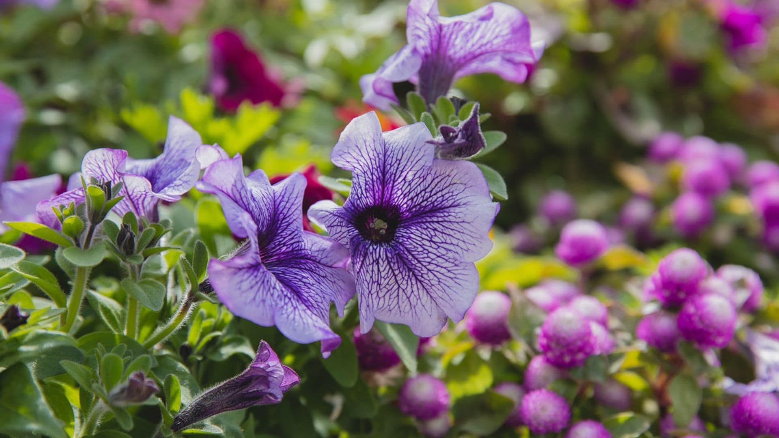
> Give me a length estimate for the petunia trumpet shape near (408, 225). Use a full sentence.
The physical length of the petunia trumpet shape near (408, 225) comes to roughly 2.8 inches.
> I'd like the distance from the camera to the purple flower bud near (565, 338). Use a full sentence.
The camera sees the purple flower bud near (565, 338) at a depth of 14.3 inches.
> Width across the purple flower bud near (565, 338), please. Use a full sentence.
In reality, the purple flower bud near (565, 338) is 0.8 inches wide.
